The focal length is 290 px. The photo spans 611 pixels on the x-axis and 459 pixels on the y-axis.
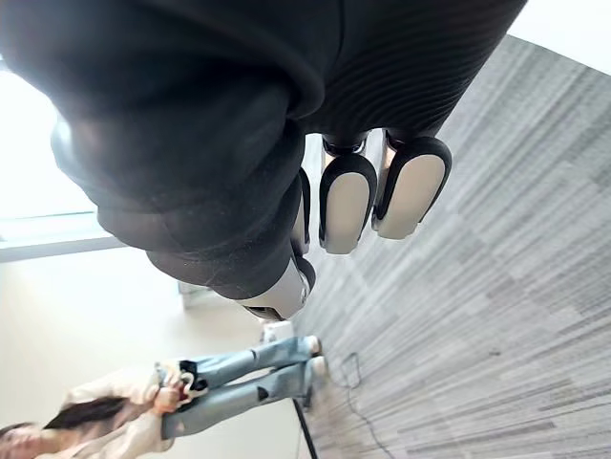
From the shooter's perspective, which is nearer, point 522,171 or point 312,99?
point 312,99

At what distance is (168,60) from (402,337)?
3.845 feet

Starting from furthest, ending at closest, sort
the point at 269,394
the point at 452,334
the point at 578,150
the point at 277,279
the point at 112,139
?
the point at 269,394, the point at 452,334, the point at 578,150, the point at 277,279, the point at 112,139

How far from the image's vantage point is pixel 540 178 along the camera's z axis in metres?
0.618

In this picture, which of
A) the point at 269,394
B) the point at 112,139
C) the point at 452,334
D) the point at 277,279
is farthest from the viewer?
the point at 269,394

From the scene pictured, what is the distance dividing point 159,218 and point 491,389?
0.996 meters

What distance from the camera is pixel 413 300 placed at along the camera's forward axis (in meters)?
1.001

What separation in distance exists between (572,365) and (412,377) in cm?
52.7

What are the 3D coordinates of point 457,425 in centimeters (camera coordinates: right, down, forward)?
(49.8, 57.1, 89.1)

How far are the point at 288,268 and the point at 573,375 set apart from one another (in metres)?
0.821

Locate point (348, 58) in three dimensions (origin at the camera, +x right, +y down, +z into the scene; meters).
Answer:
(0.011, -0.039, 0.061)

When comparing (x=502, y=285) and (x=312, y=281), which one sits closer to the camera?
(x=312, y=281)

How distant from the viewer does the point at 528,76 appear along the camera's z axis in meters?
0.612

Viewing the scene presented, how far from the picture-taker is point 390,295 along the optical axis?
110.2 cm

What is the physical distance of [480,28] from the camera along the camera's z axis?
61 mm

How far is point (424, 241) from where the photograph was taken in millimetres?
929

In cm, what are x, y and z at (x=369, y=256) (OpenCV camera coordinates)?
(29.9, 6.4, 118.8)

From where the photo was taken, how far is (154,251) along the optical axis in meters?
0.064

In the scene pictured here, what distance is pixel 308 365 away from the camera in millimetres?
1689

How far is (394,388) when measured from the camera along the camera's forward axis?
114.1cm

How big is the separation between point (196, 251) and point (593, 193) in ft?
2.499

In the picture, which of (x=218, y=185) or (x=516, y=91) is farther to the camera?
(x=516, y=91)

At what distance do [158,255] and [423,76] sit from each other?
0.077 meters
